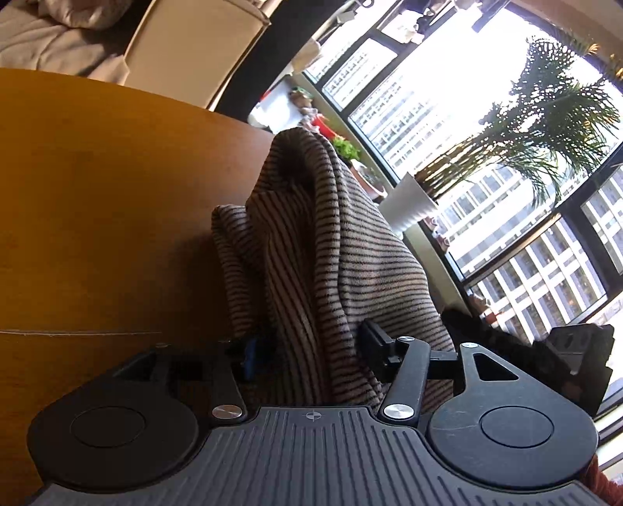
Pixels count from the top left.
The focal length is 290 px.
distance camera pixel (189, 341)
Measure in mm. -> Maybe 139 millimeters.
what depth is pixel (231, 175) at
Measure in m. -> That's 0.252 meters.
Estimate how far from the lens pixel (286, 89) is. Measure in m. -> Roughly 2.836 meters from the viewpoint.
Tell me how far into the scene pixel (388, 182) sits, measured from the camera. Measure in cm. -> About 228.0 centimeters from the camera.
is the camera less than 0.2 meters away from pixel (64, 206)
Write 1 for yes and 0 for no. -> 1
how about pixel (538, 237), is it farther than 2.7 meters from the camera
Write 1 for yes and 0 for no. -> 0
